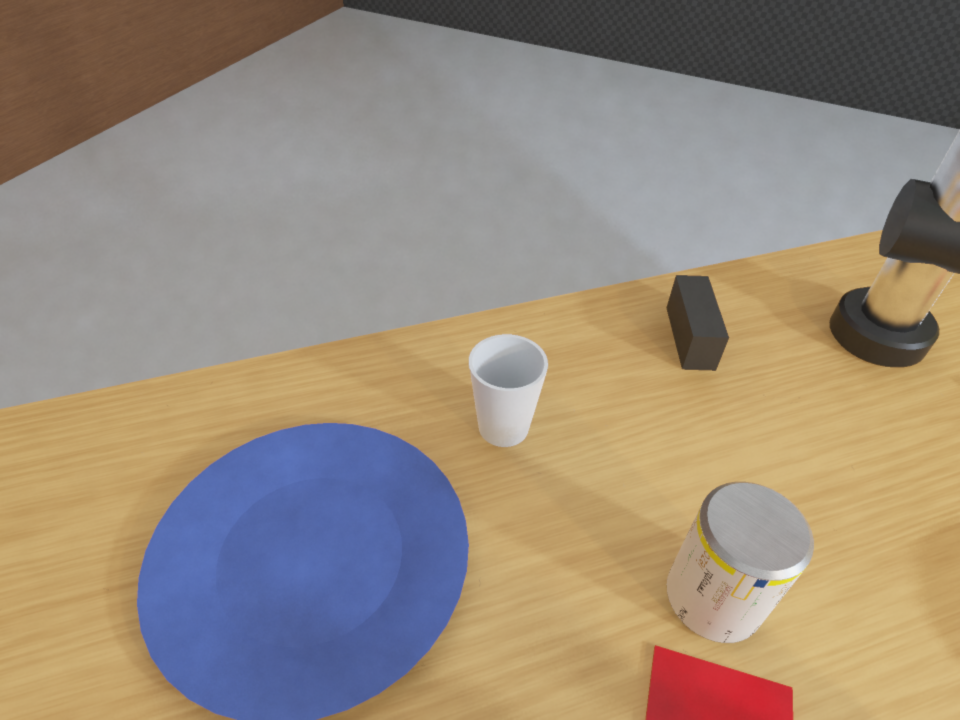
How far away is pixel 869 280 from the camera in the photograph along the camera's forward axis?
805mm

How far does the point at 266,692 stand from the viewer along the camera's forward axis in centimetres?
45.2

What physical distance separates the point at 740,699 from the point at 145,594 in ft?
1.446

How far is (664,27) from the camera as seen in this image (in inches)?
114.68

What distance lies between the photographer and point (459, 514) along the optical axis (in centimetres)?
54.9

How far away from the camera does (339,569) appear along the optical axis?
1.720 ft

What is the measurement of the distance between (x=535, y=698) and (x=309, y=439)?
0.956 feet

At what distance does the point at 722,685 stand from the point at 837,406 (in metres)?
0.325

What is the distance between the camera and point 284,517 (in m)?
0.556

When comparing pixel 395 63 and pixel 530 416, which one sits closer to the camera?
pixel 530 416

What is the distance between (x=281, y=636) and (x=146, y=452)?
0.232 m

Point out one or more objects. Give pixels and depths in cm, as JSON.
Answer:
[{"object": "plate", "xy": [302, 573], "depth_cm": 52.1}, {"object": "can", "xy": [738, 561], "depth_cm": 42.1}]

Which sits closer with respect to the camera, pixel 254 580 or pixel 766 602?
pixel 766 602

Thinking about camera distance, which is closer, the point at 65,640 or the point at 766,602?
the point at 766,602

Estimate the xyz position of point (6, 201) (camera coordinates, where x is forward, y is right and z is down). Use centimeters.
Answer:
(216.9, -156.0, -52.2)

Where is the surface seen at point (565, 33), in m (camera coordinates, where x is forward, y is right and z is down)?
(3.119, 0.405, -1.547)

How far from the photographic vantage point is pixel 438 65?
3020 millimetres

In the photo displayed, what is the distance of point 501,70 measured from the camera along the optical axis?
2994 millimetres
